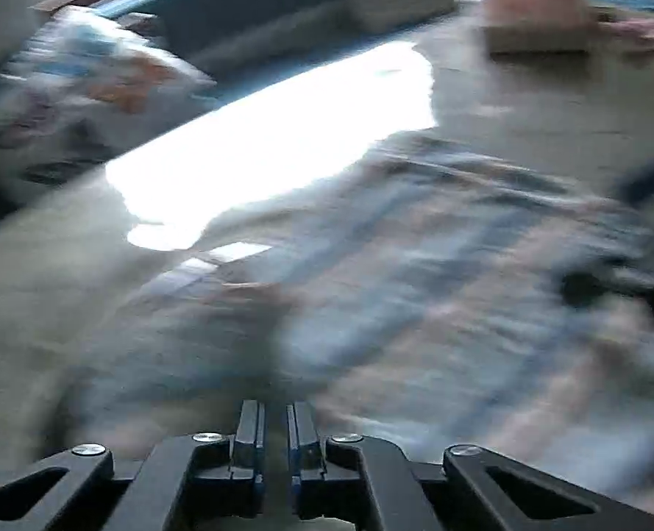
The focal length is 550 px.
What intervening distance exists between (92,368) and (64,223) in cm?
18.2

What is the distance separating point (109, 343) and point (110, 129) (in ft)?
3.899

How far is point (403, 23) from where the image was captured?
1.811m

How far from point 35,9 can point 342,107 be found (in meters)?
1.629

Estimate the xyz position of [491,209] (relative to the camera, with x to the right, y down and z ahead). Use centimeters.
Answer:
(8.6, -2.9, 27.6)

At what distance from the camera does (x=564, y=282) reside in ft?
0.732

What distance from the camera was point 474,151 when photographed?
32.6 cm

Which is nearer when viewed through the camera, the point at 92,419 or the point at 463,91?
the point at 92,419

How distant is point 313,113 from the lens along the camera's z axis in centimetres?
42.8

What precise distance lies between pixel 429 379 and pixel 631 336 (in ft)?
0.275

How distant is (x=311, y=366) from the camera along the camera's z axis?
0.222m

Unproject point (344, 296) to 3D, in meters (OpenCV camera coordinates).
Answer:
(0.008, 0.014, 0.251)

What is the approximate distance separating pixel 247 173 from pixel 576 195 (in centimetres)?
21.6

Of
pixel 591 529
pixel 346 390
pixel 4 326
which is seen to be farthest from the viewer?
pixel 4 326

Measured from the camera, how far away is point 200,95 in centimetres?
144.7

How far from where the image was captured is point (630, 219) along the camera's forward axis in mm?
243

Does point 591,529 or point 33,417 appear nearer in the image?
point 591,529

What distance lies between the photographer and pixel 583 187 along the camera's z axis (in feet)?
0.894

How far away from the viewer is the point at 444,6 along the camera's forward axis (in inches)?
71.59

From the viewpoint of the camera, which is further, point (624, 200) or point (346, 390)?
point (624, 200)

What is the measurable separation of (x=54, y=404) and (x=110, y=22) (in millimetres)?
1468

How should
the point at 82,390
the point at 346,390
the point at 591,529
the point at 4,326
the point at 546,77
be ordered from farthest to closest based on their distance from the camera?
1. the point at 546,77
2. the point at 4,326
3. the point at 82,390
4. the point at 346,390
5. the point at 591,529

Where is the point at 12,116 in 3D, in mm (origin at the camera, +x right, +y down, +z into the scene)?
(-818, -401, 1229)
